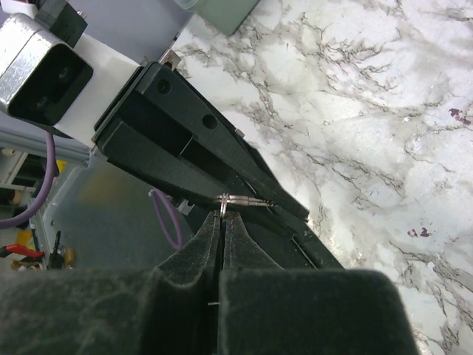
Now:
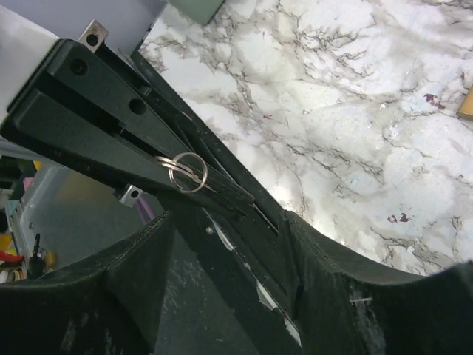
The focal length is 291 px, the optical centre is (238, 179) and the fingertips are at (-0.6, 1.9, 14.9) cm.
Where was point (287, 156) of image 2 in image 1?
[307, 166]
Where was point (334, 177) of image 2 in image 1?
[353, 188]
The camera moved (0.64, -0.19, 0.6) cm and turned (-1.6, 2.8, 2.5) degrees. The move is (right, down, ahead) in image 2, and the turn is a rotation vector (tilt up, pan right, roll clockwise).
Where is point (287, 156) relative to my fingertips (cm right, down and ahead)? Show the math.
Match in image 1: (307, 166)
Lens distortion: small
Without the rotation = (307, 166) rotated by (1.6, -2.8, -2.5) degrees = (291, 155)
Disparity in x = 291 - 287 = 4 px, too small to triangulate
Depth: about 39.7 cm
Right of the camera = (x - centre x) * depth / focal length = (287 - 238) * 39.7 / 291 = 6.7 cm
Down from the camera = (y - centre y) * depth / focal length = (156 - 179) * 39.7 / 291 = -3.1 cm
Offset = (right, down, depth) - fingertips = (6.7, -3.1, 39.7) - (-0.6, 1.9, 14.9) = (7.3, -5.0, 24.8) cm
Is that point where the fingertips would close? no
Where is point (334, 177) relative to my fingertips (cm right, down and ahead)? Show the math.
Match in image 1: (353, 188)
Lens distortion: small
Without the rotation = (353, 188) rotated by (1.6, -2.8, -2.5) degrees = (337, 175)
Disparity in x = 337 - 334 = 3 px, too small to triangulate
Depth: about 36.0 cm
Right of the camera = (x - centre x) * depth / focal length = (334 - 238) * 36.0 / 291 = 11.9 cm
Down from the camera = (y - centre y) * depth / focal length = (177 - 179) * 36.0 / 291 = -0.2 cm
Offset = (right, down, depth) - fingertips = (11.9, -0.2, 36.0) - (-0.6, 1.9, 14.9) = (12.5, -2.1, 21.1) cm
Is that point where the fingertips would close? no
